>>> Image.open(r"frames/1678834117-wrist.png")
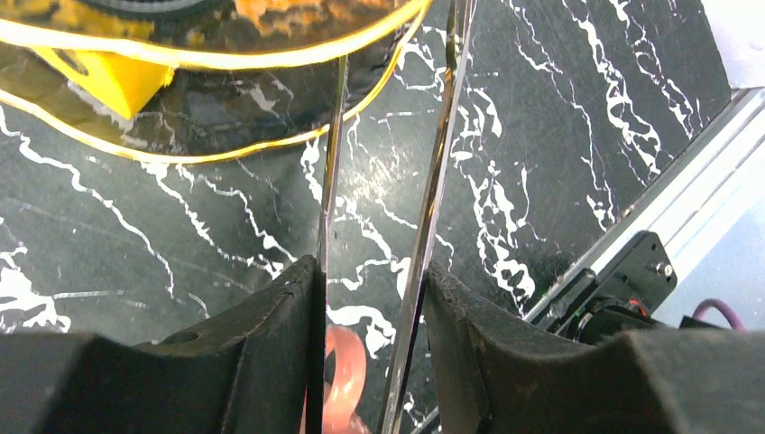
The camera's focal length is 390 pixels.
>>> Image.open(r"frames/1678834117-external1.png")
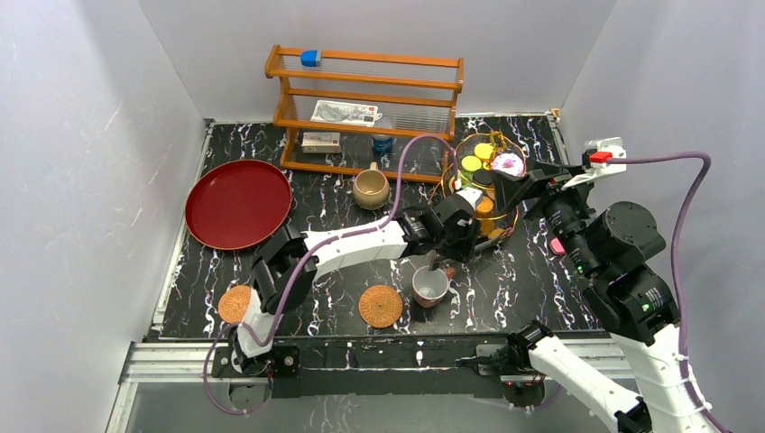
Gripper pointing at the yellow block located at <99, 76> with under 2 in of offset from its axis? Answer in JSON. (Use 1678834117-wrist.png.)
{"estimate": false}
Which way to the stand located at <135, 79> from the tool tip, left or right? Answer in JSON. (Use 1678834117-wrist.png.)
{"estimate": "left"}
